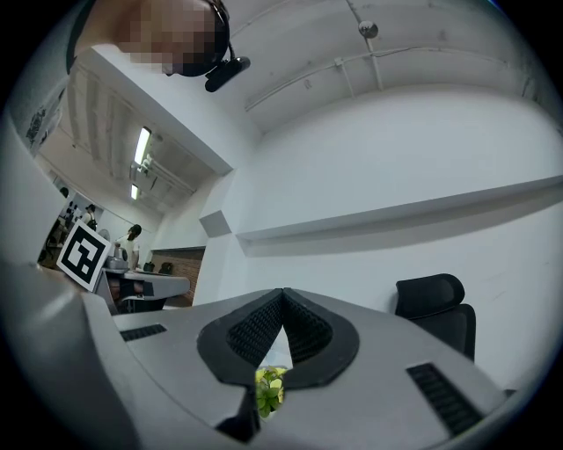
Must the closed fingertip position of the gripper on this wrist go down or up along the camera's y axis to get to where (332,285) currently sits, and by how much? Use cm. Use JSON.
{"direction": "down", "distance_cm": 28.9}

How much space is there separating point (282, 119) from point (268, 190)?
1340mm

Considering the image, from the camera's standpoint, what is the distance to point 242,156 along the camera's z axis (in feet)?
4.652

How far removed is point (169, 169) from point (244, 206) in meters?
3.228

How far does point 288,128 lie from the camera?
4.890ft

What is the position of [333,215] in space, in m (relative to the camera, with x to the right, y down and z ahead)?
(0.271, -0.041, 0.674)

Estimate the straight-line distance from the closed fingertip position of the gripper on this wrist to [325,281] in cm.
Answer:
70.0

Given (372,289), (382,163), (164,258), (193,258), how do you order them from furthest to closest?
(164,258)
(193,258)
(382,163)
(372,289)

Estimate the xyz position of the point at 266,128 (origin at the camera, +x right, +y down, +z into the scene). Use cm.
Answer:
(-25.0, -145.3, 177.3)

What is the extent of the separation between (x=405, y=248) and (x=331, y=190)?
0.523 m

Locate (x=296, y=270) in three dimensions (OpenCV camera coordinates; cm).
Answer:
(9.3, 30.0, 82.2)

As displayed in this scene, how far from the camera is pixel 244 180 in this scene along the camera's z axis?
127.3 cm

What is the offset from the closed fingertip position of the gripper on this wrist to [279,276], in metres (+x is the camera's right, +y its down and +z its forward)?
(-0.015, 0.307, 0.759)

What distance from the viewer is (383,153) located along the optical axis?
660mm

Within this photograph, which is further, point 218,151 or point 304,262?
point 218,151

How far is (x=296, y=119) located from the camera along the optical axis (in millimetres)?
1537

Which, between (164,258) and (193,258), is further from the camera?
(164,258)

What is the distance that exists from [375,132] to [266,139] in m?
1.400

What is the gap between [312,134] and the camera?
1.144 m

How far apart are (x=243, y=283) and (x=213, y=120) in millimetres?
1614

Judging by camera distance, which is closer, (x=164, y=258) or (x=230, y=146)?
(x=230, y=146)

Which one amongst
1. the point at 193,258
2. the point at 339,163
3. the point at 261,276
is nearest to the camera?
the point at 339,163

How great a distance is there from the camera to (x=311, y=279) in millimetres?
745

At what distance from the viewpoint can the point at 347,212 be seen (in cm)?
63.9

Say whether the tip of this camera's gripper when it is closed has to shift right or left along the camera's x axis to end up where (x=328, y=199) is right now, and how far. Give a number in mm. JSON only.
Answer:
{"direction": "right", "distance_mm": 272}

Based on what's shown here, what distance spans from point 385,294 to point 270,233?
2.599ft

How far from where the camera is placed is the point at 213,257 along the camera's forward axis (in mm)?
1052
